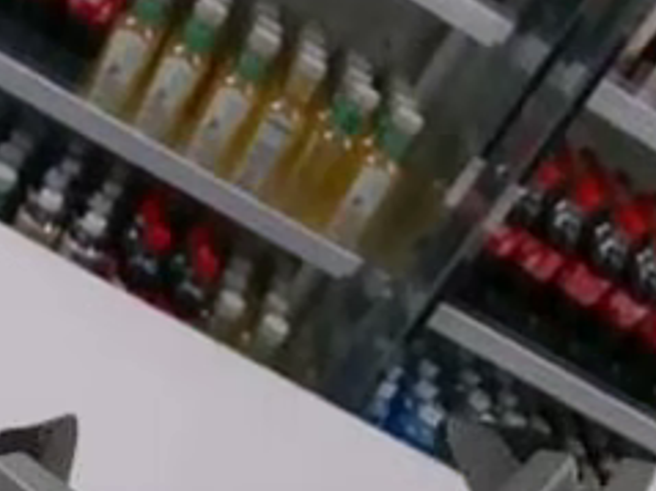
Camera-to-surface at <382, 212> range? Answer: 4.0 feet
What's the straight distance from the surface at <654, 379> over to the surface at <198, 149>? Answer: 2.4 feet
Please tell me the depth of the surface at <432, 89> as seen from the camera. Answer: 4.8 feet
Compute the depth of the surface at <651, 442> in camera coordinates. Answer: 4.4 feet
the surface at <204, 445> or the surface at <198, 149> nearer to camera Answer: the surface at <204, 445>
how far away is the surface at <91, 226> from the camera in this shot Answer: 3.9 feet
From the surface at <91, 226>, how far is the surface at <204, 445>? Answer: 2.3 feet
